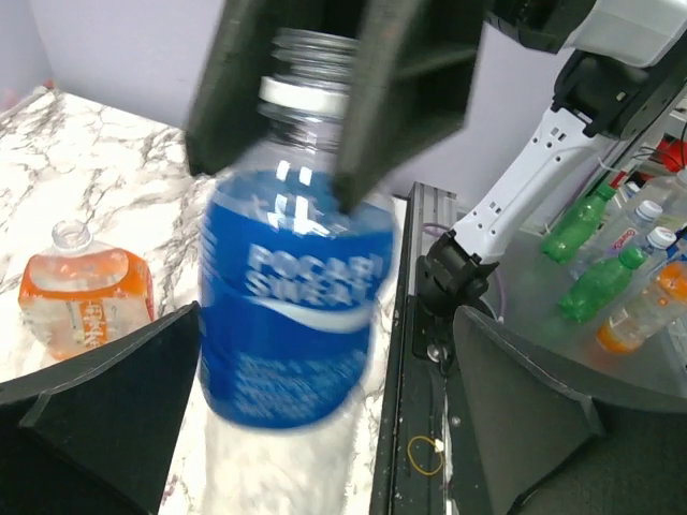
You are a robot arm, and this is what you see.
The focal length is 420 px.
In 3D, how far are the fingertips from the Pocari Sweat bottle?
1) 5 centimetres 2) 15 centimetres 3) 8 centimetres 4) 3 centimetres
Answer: 1) 5 centimetres
